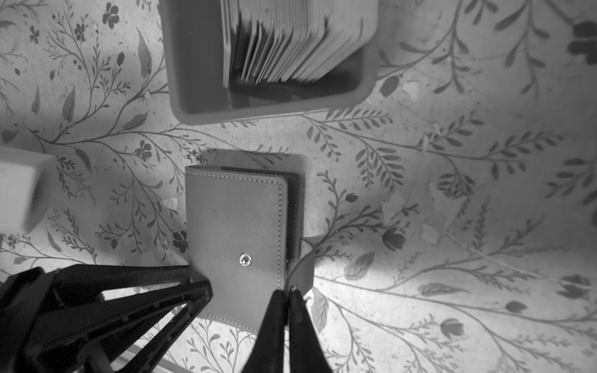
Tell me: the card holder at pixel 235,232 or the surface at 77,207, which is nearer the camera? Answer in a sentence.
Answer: The card holder at pixel 235,232 is closer to the camera.
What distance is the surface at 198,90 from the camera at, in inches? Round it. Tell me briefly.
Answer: Depth: 4 inches.
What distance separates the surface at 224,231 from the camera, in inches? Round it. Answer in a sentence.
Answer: That's 5 inches.
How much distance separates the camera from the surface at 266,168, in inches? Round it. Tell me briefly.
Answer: Depth: 5 inches.
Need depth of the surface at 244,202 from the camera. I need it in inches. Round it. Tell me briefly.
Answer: Approximately 5 inches.
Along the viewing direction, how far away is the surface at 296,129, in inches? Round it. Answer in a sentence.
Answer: That's 5 inches.
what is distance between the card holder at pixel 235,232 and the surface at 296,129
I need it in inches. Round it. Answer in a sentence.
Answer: The distance is about 3 inches.
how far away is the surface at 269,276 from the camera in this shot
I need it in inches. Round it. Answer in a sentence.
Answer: It's 5 inches away.
